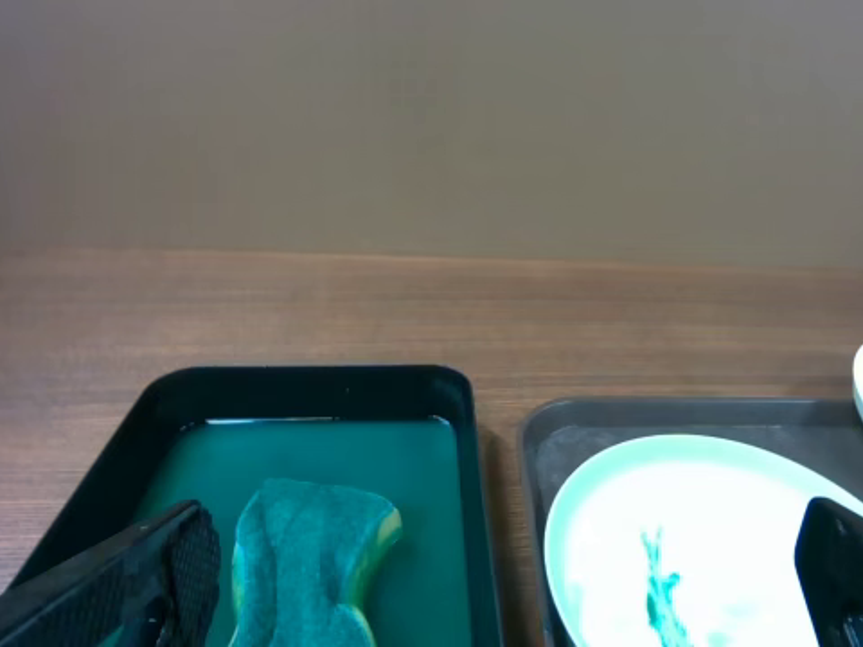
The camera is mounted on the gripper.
Prompt: How far ahead of your fingertips is the sponge, counting only the way the gripper faces? Reply in plain English.
Response: Around 12.4 cm to go.

Prompt: Figure out whether the smeared plate at (680, 505) lies left or right of the hand. Reply in plain English.
Response: Right.

Prompt: Compute the x-y correction (tool frame, no approach) needed to point the gripper at the sponge. Reply in plain English.
Response: 8.6 cm left and 12.7 cm down should do it.

Prompt: Along the gripper's axis, how far is the smeared plate at (680, 505) ahead of the jaws? Reply in plain English.
Response: I'd say 17.8 cm.

